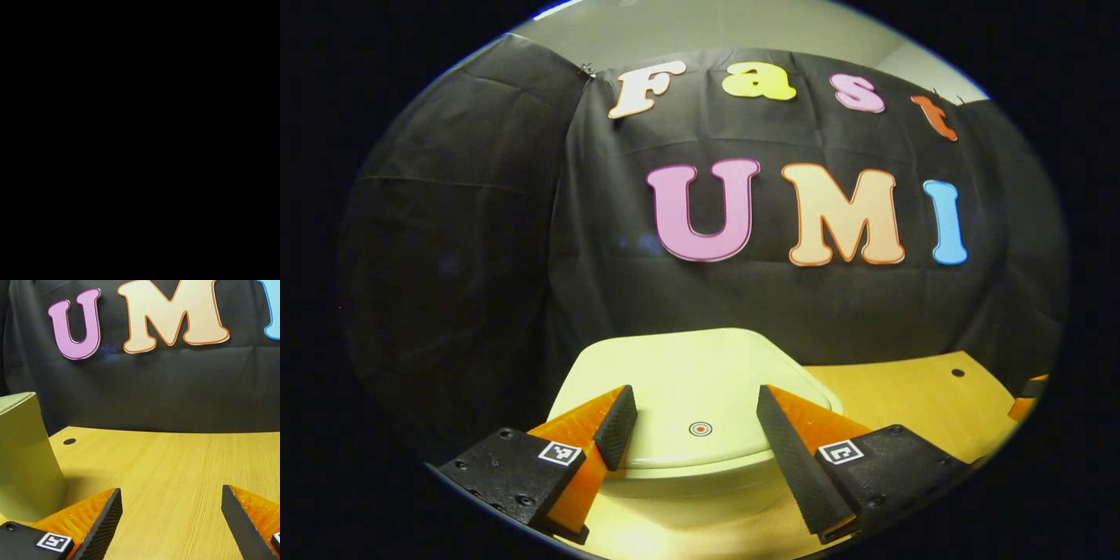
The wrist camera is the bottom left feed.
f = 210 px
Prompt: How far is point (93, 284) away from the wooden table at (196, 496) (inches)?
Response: About 36.6 in

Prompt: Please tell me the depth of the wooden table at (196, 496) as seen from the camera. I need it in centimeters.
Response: About 42.6 cm

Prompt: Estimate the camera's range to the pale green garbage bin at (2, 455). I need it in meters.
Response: About 0.290 m

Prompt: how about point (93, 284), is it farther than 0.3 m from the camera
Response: Yep

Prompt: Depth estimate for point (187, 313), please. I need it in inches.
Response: About 23.2 in

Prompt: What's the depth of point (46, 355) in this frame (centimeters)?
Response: About 87.9 cm

